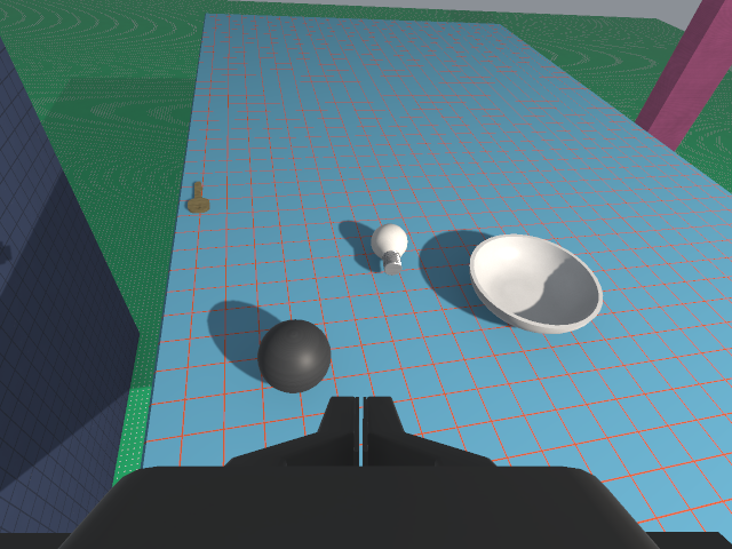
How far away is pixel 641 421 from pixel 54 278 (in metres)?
0.974

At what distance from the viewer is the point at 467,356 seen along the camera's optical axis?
0.951 ft

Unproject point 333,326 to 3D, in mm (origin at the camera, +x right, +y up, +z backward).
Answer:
(-23, -36, -298)

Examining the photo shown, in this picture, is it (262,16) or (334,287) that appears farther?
(262,16)

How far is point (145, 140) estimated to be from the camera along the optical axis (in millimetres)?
2127

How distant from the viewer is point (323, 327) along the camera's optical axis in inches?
11.66

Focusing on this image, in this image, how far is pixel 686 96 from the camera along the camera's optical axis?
1.398 metres

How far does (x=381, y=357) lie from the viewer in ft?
0.929

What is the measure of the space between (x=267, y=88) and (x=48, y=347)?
0.640 m

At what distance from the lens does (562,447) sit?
250 mm

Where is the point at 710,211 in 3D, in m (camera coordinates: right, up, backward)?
(0.359, 0.066, -0.447)

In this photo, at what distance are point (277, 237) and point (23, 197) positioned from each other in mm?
676

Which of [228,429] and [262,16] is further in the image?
[262,16]

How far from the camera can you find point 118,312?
1.164 meters

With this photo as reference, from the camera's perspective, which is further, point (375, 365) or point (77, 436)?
point (77, 436)

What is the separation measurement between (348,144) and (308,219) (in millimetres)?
141

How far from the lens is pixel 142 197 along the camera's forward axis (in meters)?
1.806
